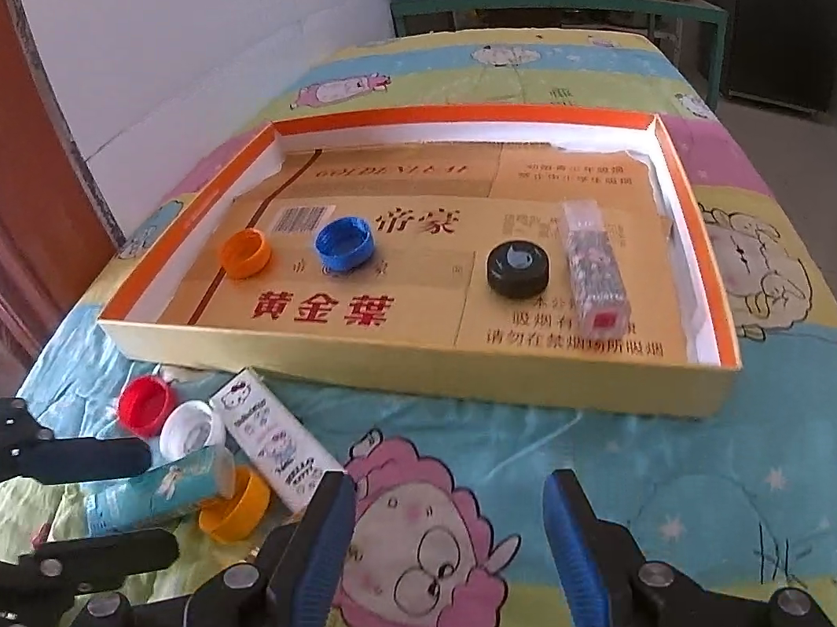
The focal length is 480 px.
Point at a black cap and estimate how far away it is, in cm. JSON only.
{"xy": [519, 271], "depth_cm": 21.6}
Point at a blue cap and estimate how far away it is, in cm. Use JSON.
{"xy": [344, 243], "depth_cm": 25.4}
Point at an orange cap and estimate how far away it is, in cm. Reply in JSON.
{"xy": [246, 254], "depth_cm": 26.2}
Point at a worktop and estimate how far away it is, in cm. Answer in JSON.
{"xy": [732, 515], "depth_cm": 14.6}
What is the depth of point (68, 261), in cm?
28.1
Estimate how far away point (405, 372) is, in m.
0.182
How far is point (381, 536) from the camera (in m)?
0.158
